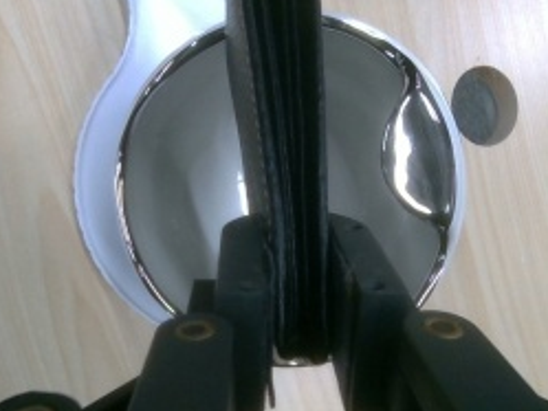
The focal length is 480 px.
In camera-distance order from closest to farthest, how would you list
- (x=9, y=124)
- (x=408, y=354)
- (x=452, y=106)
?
(x=408, y=354), (x=9, y=124), (x=452, y=106)

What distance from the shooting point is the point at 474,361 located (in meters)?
0.064

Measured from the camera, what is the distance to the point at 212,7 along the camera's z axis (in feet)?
0.781

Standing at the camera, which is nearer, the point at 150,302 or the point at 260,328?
the point at 260,328

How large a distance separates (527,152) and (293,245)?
0.288 m

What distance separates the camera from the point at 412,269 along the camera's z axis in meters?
0.167

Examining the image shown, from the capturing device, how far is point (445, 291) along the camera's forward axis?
304 mm

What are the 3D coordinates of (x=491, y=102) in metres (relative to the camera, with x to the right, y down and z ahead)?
(0.140, -0.066, 0.317)

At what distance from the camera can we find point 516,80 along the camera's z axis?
320mm

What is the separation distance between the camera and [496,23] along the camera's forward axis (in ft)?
1.030

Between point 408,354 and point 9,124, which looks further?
point 9,124

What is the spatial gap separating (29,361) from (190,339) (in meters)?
0.201

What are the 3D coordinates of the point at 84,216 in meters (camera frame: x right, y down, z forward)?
(-0.090, 0.005, 0.222)

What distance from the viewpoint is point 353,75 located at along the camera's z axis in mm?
163

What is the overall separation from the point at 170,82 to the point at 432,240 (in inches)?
4.15

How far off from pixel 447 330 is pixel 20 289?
217 mm

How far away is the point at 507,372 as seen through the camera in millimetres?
62

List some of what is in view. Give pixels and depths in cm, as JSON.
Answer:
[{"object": "flat black wallet", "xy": [278, 124], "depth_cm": 8.1}]
